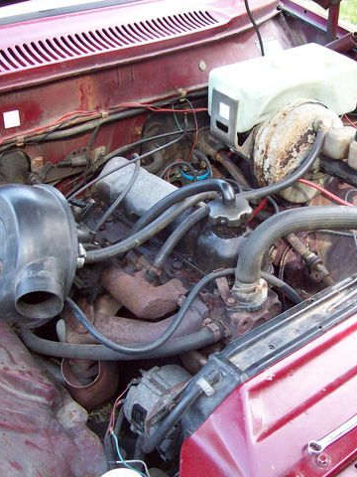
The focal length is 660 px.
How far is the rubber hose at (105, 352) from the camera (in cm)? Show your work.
Edges: (22, 341), (219, 340)
True size ≈ 30.7 cm
Size in pixels = √((219 − 22)² + (341 − 340)²) = 197 px
Depth = focal length × true size / size in pixels = 660 × 30.7 / 197 = 102.9 cm
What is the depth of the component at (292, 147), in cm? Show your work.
Edges: (317, 101), (284, 199)
True size ≈ 21.8 cm
Size in pixels = √((317 − 284)² + (199 − 101)²) = 103 px
Depth = focal length × true size / size in pixels = 660 × 21.8 / 103 = 139.7 cm
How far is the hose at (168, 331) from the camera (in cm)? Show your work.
Edges: (66, 304), (234, 272)
True size ≈ 25.6 cm
Size in pixels = √((234 − 66)² + (304 − 272)²) = 171 px
Depth = focal length × true size / size in pixels = 660 × 25.6 / 171 = 98.8 cm
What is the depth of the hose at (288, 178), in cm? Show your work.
Edges: (246, 200), (325, 134)
True size ≈ 19.0 cm
Size in pixels = √((325 − 246)² + (200 − 134)²) = 103 px
Depth = focal length × true size / size in pixels = 660 × 19.0 / 103 = 121.7 cm
